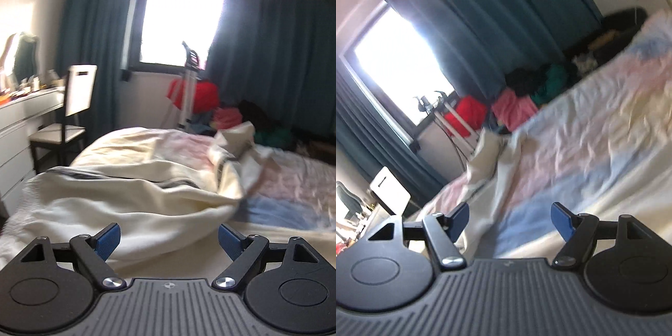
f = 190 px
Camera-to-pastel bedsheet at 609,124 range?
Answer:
Roughly 0.45 m from the viewpoint.
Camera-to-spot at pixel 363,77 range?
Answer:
Roughly 1.48 m from the viewpoint.
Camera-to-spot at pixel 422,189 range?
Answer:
Roughly 1.94 m from the viewpoint.
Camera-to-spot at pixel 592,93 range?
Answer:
Roughly 0.60 m from the viewpoint.
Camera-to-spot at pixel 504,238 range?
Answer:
Roughly 0.43 m from the viewpoint.
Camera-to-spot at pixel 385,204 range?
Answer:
Roughly 1.30 m from the viewpoint.
